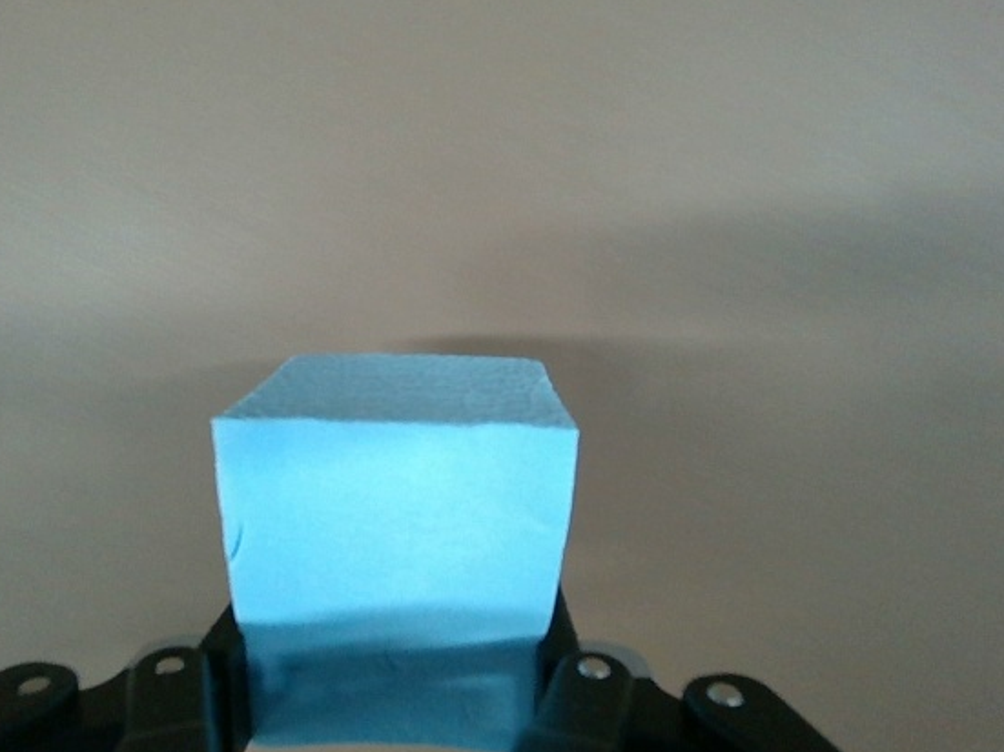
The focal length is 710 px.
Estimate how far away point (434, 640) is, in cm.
12.6
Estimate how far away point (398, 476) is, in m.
0.117
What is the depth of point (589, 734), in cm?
9.3
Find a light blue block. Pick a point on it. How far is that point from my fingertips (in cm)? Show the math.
Where the fingertips would meet: at (404, 631), depth ≈ 16.4 cm
Light blue block: at (396, 485), depth ≈ 11.8 cm
Forward = object depth − fingertip depth = 11.8 − 16.4 = -4.6 cm
Right of the fingertips ≈ 0.2 cm
Down from the fingertips ≈ -4.2 cm
Total distance = √(forward² + right² + down²) = √((-4.6)² + 0.2² + (-4.2)²) = 6.2 cm
